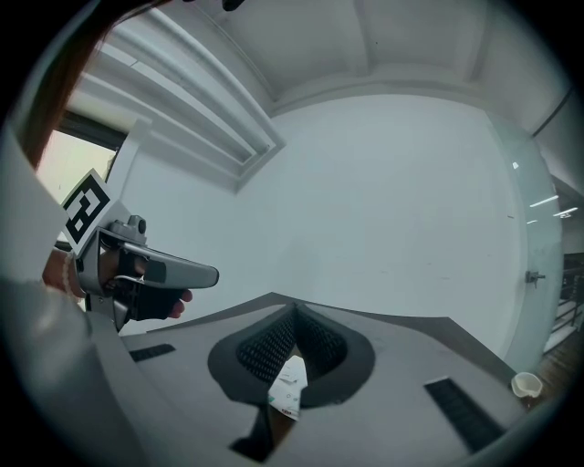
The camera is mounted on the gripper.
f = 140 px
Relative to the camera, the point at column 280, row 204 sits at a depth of 1124 millimeters.
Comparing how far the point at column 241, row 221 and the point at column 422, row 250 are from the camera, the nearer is the point at column 422, row 250.
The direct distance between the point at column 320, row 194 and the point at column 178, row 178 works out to 1121 millimeters.
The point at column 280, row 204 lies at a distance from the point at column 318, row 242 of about 451 millimeters.
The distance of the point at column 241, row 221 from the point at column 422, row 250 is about 1454 millimeters.
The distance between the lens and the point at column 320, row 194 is 991 millimeters.
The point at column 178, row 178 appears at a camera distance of 847 millimeters.
